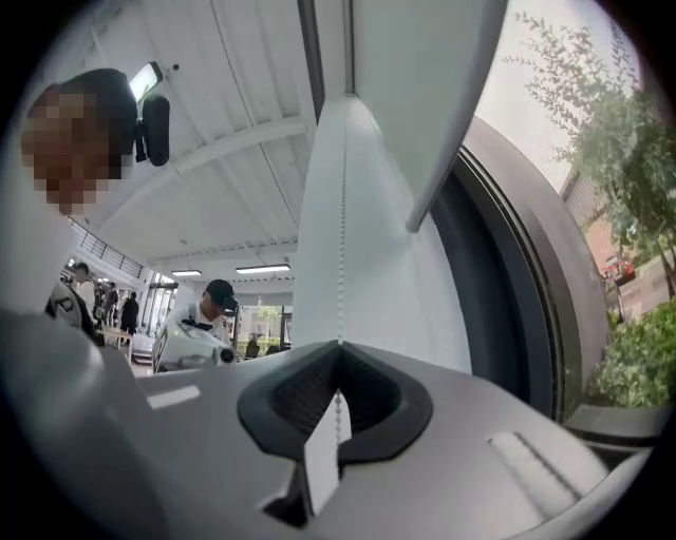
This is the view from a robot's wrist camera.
(1) Estimate, in the real 3D scene, the distance from the surface at x=383, y=371 to the surface at x=314, y=354. (in centimeters) Answer in JSON.
Solution: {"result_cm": 4.2}
(2) Please tell me the depth of the surface at x=370, y=173 as seen from the camera. (in centimeters) Answer in JSON.
Solution: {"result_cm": 30.6}
(3) Estimate depth: the surface at x=314, y=372. (in centimeters) Answer in JSON.
Solution: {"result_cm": 7.8}
(4) depth of the surface at x=218, y=197
(in centimeters) Answer in JSON.
Solution: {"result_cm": 173.6}
(5) Which has the larger depth value, the surface at x=268, y=132 or the surface at x=314, y=354? Answer in JSON.
Solution: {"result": "surface at x=268, y=132"}
(6) How far is the surface at x=342, y=186 from the surface at x=314, y=372 (centimeters)? Answer in JSON.
Solution: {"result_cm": 30.4}
